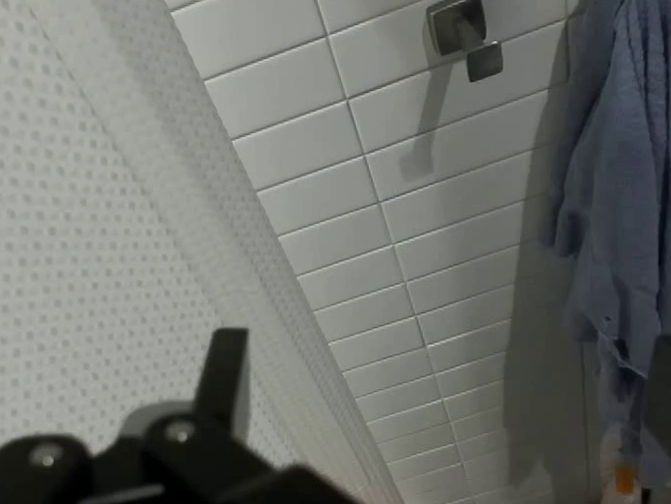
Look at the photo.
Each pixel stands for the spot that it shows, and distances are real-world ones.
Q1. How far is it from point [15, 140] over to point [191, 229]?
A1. around 7.0 inches

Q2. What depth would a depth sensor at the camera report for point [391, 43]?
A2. around 29.8 inches

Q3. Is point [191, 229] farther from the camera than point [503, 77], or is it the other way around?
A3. point [503, 77]

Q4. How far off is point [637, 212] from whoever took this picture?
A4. around 31.5 inches

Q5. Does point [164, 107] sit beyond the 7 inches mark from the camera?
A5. yep

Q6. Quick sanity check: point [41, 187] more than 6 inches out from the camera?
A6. yep

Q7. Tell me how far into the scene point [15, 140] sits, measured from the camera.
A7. around 11.4 inches

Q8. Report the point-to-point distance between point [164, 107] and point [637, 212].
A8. around 22.0 inches

